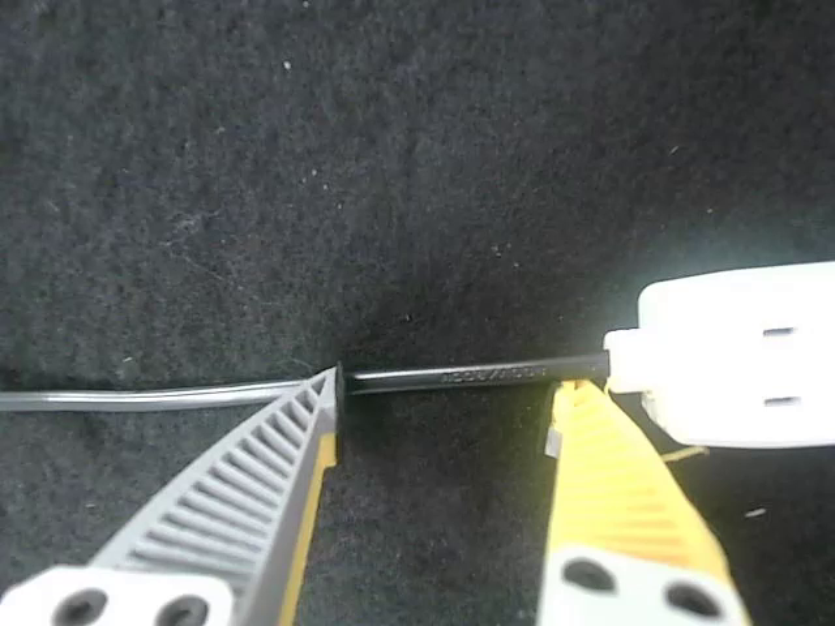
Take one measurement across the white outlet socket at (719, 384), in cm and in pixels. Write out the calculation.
True span ≈ 3.0 cm
Edge pixels: (719, 273), (719, 446)
Apparent span = 446 - 273 = 173 px
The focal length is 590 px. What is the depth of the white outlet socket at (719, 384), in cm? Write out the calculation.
Distance from the camera = focal length * true span / apparent span = 590 * 3.0 / 173 = 10.2 cm
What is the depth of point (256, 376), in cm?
12.4
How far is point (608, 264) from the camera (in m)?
0.116
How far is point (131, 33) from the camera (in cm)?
11.5
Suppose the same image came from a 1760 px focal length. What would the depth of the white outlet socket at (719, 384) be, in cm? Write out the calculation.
Distance from the camera = focal length * true span / apparent span = 1760 * 3.0 / 173 = 30.5 cm
